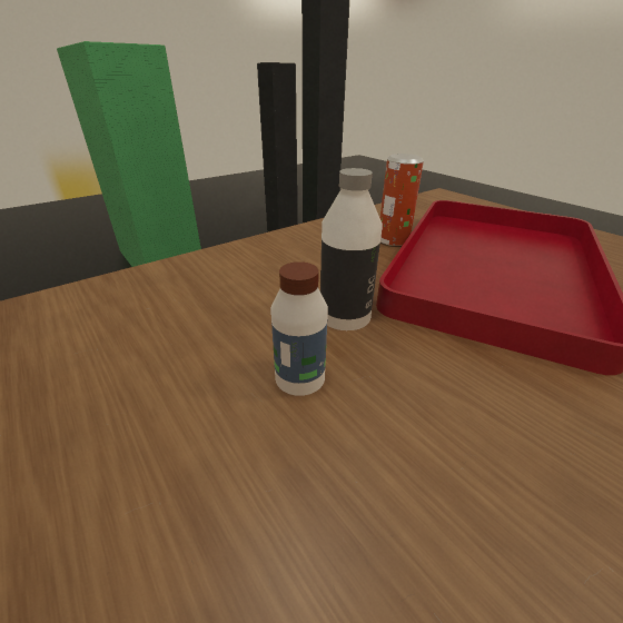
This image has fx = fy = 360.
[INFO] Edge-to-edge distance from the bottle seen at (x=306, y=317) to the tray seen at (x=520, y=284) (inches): 4.6
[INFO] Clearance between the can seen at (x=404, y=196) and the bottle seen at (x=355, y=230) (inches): 7.2
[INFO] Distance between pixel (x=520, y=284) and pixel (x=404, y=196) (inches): 8.0
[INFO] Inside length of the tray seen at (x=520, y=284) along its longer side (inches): 14.8
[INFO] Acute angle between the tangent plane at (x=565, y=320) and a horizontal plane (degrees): 0
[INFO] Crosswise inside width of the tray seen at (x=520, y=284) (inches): 9.6
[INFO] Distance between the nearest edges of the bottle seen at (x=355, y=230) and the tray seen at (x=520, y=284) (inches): 0.5
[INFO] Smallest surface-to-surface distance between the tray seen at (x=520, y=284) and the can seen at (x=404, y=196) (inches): 0.3
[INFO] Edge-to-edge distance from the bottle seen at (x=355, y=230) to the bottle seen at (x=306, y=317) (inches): 2.4
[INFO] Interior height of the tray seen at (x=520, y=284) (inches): 1.2
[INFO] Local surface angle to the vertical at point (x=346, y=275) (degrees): 0
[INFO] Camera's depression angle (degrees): 34
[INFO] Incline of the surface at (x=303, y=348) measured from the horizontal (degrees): 90
